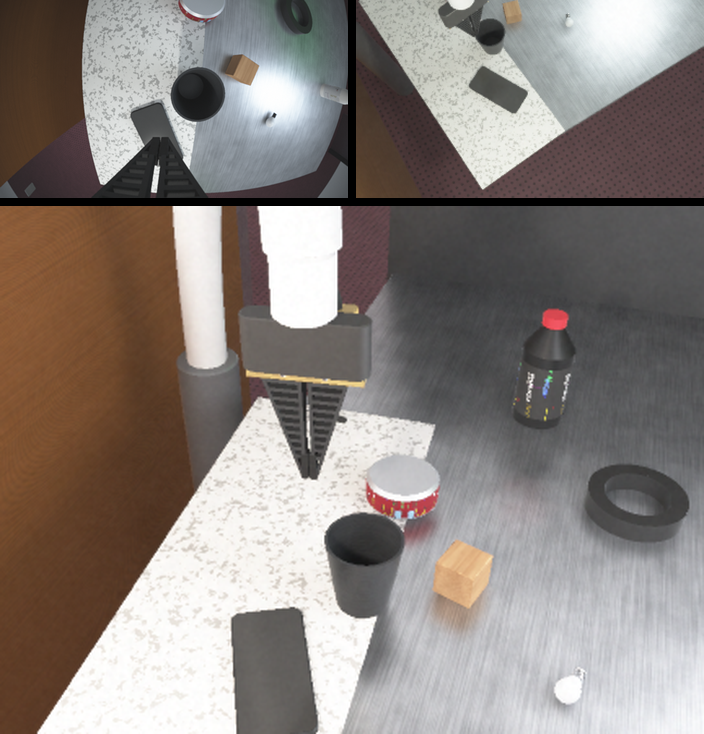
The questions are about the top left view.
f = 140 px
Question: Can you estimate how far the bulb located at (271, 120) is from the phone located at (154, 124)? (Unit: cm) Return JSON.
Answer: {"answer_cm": 27.0}

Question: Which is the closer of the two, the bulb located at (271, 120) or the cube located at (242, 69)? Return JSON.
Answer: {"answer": "cube"}

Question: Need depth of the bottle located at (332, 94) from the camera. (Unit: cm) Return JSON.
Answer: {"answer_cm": 23.5}

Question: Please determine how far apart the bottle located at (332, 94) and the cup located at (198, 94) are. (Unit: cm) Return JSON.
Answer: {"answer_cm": 42.6}

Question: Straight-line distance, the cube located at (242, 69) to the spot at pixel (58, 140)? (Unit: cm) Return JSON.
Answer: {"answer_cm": 168.6}

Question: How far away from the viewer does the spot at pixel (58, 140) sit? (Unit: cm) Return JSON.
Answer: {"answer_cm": 112.6}

